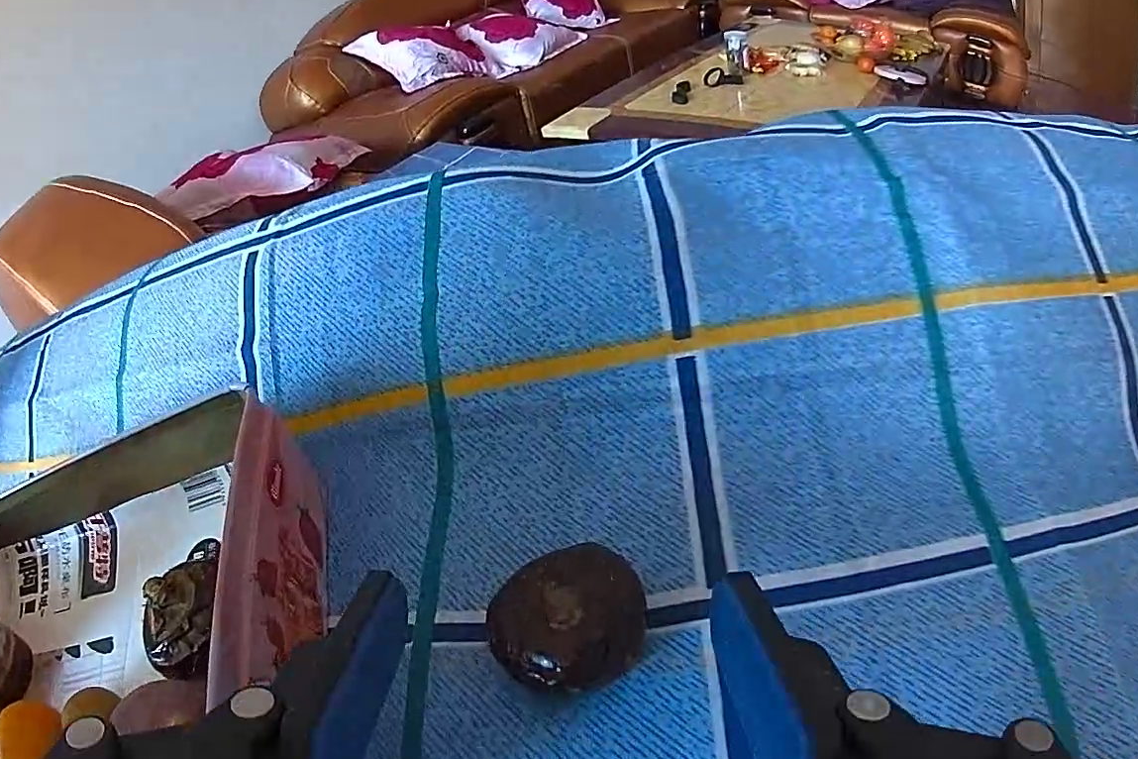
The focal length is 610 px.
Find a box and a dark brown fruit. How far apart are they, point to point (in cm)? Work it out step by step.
Box: pixel (269, 535), depth ≈ 14.9 cm
Dark brown fruit: pixel (565, 616), depth ≈ 12.8 cm
Difference across the image ≈ 7.9 cm
Depth difference = 14.9 - 12.8 = 2.1 cm
Total distance = sqrt(difference across the image^2 + depth difference^2) = sqrt(7.9^2 + 2.1^2) = 8.2 cm
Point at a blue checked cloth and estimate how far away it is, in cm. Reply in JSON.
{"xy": [846, 437], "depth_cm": 16.2}
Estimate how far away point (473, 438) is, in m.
0.189
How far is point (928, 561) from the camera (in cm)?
13.3
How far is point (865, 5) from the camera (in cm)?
207.0
